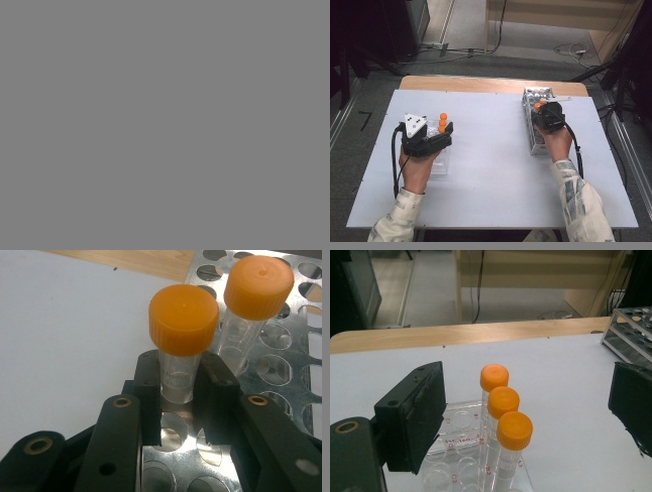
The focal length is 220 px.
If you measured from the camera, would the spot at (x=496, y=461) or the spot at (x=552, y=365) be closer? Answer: The spot at (x=496, y=461)
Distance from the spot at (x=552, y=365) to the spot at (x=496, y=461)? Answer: About 23.5cm
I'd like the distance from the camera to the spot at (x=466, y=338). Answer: About 44.2cm
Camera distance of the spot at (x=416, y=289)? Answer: About 225.4cm
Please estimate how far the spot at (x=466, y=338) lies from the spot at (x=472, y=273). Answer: About 112.8cm
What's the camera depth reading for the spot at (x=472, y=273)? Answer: About 141.7cm
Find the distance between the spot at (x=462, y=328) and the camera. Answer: About 47.2cm
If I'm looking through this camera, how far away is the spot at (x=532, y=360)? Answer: About 36.9cm
